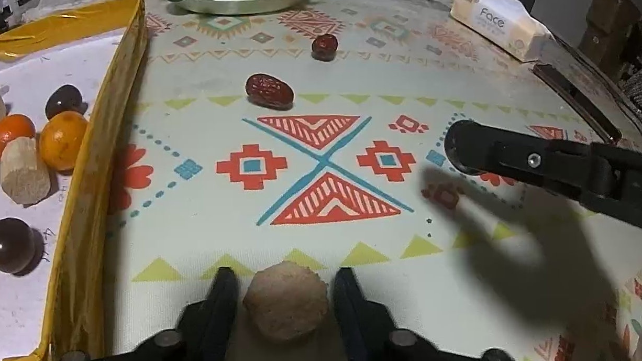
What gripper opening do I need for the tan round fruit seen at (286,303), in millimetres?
30
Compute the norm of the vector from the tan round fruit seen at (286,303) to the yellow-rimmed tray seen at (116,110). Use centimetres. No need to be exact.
14
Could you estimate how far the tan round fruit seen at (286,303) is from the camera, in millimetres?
105
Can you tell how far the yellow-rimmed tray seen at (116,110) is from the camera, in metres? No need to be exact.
0.16
